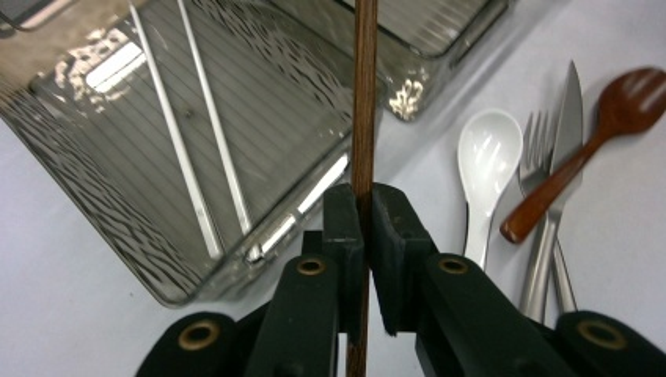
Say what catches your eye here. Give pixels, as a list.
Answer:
- brown wooden chopstick [363,95]

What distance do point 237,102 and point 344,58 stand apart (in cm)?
11.0

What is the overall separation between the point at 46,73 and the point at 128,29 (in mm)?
75

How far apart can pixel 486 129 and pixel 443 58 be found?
6.9cm

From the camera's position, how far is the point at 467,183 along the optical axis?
0.23 m

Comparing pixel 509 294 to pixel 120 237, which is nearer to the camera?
pixel 120 237

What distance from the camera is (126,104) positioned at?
10.70 inches

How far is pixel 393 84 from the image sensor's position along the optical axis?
0.23 m

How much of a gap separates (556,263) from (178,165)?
0.27m

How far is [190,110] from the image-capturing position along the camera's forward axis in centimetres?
26.7

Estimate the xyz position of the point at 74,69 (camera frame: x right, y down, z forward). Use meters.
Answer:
(-0.217, -0.100, 0.284)

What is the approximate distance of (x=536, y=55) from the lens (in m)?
0.27

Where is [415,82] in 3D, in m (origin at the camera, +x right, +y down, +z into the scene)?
(0.051, -0.066, 0.210)

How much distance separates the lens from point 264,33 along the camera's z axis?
24.6 cm

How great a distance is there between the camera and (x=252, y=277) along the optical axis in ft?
0.69

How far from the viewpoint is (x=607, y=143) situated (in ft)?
0.81

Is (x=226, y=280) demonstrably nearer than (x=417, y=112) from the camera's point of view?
Yes

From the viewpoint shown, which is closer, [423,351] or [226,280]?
[423,351]
